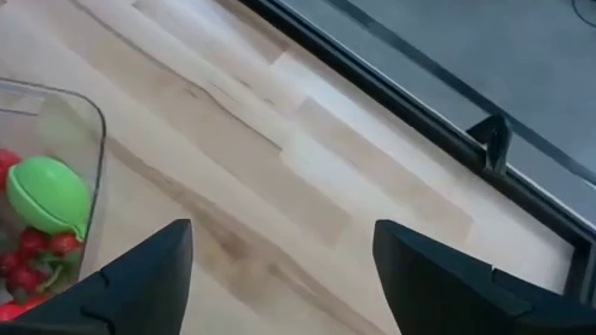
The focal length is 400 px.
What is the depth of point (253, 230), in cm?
36.3
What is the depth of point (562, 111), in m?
1.819
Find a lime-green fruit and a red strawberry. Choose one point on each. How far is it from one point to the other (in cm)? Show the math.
Lime-green fruit: pixel (47, 192), depth: about 29.3 cm
Red strawberry: pixel (5, 159), depth: about 31.1 cm
Difference across the image: about 5.1 cm
Depth difference = 31.1 - 29.3 = 1.8 cm
Distance = sqrt(difference across the image^2 + depth difference^2) = sqrt(5.1^2 + 1.8^2) = 5.4 cm
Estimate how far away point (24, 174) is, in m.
0.294
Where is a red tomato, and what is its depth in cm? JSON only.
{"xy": [5, 311], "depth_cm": 25.4}
